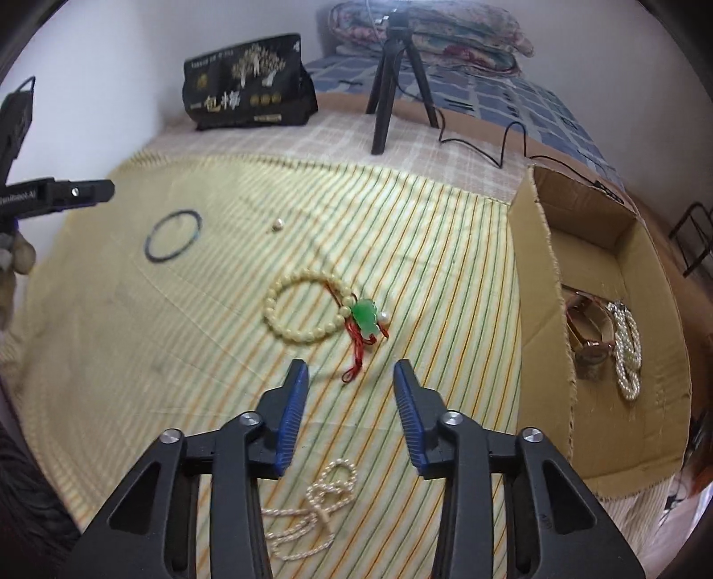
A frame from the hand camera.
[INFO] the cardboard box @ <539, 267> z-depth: 15 cm
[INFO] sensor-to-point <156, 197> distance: 27 cm
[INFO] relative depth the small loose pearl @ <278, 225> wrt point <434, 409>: 15 cm
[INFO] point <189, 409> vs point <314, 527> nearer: Point <314, 527>
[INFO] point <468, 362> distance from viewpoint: 17 cm
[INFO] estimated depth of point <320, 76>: 57 cm
